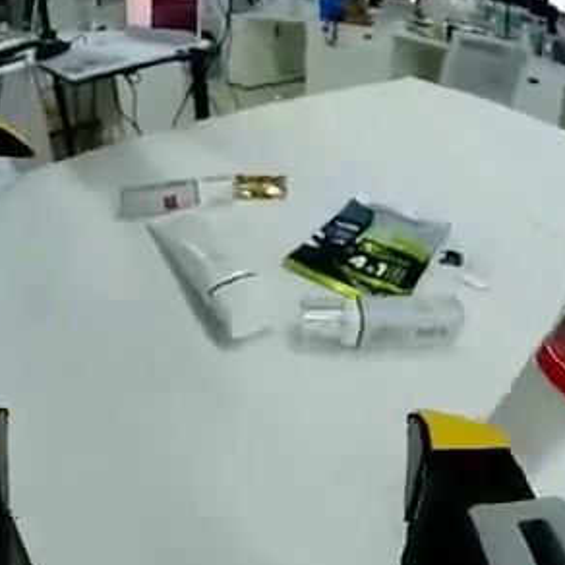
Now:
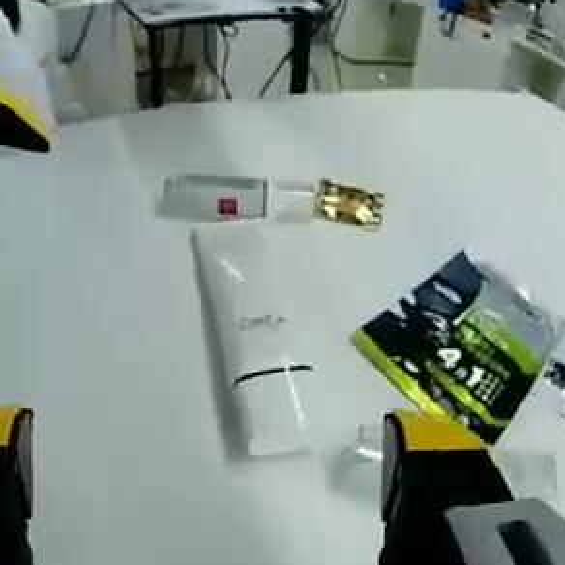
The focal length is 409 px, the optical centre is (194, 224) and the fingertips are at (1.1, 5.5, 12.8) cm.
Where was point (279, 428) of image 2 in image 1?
[246, 311]
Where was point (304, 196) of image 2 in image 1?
[226, 185]
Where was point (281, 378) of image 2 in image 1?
[238, 281]
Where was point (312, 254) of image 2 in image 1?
[240, 222]
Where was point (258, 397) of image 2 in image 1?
[226, 296]
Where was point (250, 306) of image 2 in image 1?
[205, 257]
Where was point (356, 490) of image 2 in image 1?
[313, 347]
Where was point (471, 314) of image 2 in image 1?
[368, 234]
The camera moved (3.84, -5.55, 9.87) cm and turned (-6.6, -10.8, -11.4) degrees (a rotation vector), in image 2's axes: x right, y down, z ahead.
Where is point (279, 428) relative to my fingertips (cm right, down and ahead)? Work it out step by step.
Same point in image 1: (246, 311)
Lens distortion: too large to triangulate
Estimated depth ≈ 17.3 cm
Right of the camera ≈ 4.0 cm
Down from the camera ≈ 9.6 cm
Offset = (right, down, depth) − fingertips = (4.0, 9.6, 17.3) − (1.1, 5.5, 12.8) = (2.9, 4.1, 4.5) cm
If I closed now, would that point be between the fingertips? no
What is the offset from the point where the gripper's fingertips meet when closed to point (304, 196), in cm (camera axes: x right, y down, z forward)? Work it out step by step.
Same point in image 1: (226, 185)
Lens distortion: small
With the camera's turn undone = (226, 185) rotated by (6.6, 10.8, 11.4) degrees = (319, 150)
Parallax in y = 150 − 196 = -46 px
Pixels from centre = 150 − 224 = -74 px
Depth = (focal length × move down − pixels from centre × move ahead) / parallax = (409 × (-5.55) − (-74) × 9.87) / (-46) = (-2269.95 − (-730.38)) / (-46) = -1539.57 / (-46) = 33.5 cm
Right of the camera ≈ 9.2 cm
Down from the camera ≈ -2.4 cm
Offset = (right, down, depth) − fingertips = (9.2, -2.4, 33.5) − (1.1, 5.5, 12.8) = (8.1, -7.9, 20.7) cm
If I closed now, would that point be between the fingertips? no
